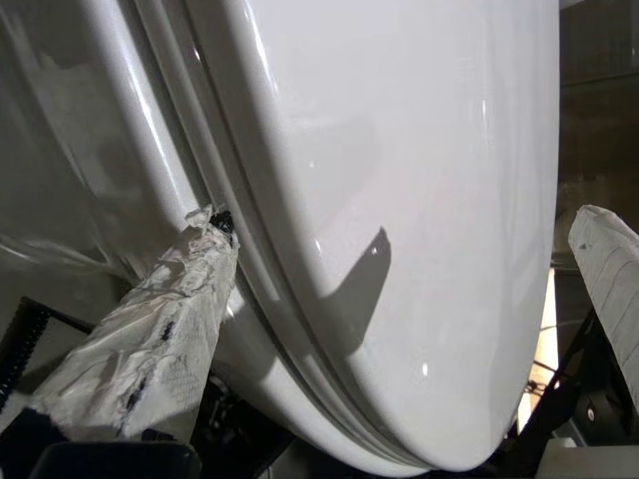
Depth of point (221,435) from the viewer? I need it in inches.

17 in.

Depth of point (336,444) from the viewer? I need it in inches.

8 in.

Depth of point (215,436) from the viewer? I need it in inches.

17 in.

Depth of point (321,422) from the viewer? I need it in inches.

8 in.

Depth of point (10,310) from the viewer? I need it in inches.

20 in.

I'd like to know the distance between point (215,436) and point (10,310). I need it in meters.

0.26 m.

